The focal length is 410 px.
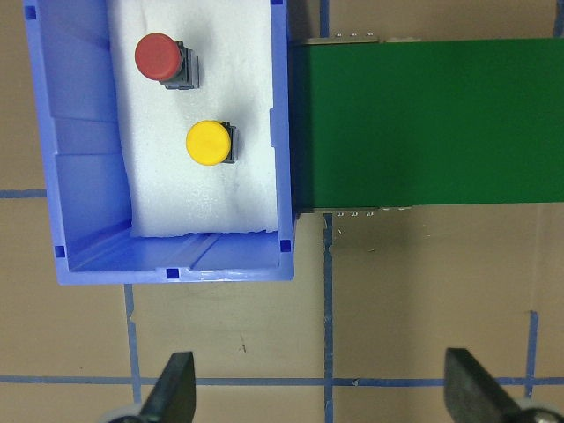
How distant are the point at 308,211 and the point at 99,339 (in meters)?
0.32

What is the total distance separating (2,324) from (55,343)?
0.234 feet

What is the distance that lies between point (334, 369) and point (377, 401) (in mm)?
67

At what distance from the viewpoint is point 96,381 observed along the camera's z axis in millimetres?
514

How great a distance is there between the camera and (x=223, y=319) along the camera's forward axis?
0.49 meters

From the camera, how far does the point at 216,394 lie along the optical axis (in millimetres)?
508

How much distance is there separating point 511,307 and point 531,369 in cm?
8.4

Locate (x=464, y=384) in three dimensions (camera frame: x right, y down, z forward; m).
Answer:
(0.056, 0.054, 0.127)

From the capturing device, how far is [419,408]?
1.634 feet

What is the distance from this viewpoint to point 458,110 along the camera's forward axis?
0.37 m

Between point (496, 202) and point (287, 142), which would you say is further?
point (496, 202)

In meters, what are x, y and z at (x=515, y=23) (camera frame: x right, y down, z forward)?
(0.242, -0.198, 0.424)

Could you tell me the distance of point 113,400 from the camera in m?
0.52

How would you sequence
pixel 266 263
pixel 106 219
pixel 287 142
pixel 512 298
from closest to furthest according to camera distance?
pixel 287 142 → pixel 266 263 → pixel 106 219 → pixel 512 298

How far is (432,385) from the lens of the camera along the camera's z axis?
0.49 m

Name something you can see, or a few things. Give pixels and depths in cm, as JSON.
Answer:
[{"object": "yellow button", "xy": [209, 144], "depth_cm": 35.1}, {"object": "red button", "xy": [156, 57], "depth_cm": 34.1}]

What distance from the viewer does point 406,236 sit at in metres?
0.47

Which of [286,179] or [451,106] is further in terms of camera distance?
[451,106]
